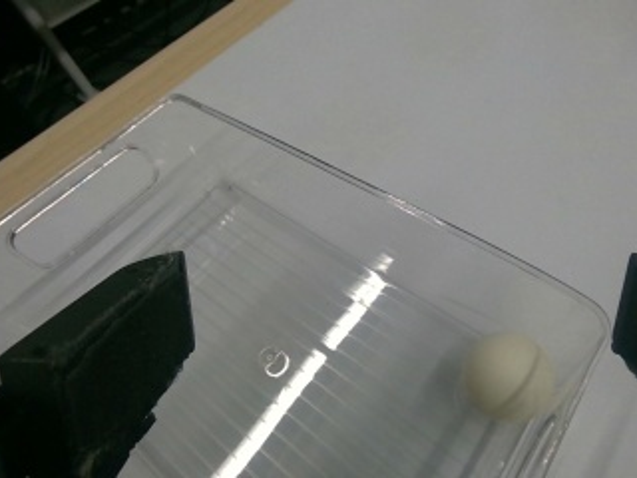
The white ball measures 4.1 cm across.
